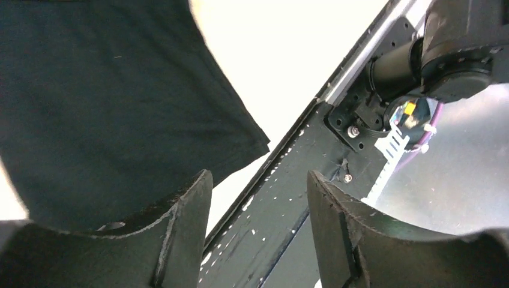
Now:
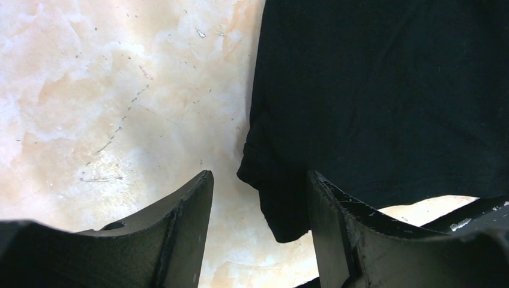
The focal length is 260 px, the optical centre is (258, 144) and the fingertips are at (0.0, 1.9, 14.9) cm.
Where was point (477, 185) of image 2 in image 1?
[233, 163]
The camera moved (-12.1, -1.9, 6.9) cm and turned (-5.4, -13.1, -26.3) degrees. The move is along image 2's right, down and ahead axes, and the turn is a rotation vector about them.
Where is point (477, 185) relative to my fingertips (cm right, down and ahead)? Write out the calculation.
Same point in image 1: (233, 163)
Lens distortion: small
Corrected for the turn = (233, 163) rotated by (5.4, 13.1, 26.3) degrees = (290, 140)
Parallax in x = 290 - 477 = -187 px
Pixels from centre = 290 - 258 = 32 px
Depth = (focal length · move right - pixels from centre · move ahead) / parallax = (260 · (-12.1) - 32 · 6.9) / (-187) = (-3146 - 220.8) / (-187) = -3366.8 / (-187) = 18.0 cm
Right of the camera ≈ 15.4 cm
Down from the camera ≈ 2.9 cm
Offset = (right, down, depth) - fingertips = (15.4, 2.9, 18.0) - (0.0, 1.9, 14.9) = (15.4, 1.0, 3.1) cm
Between the fingers? no
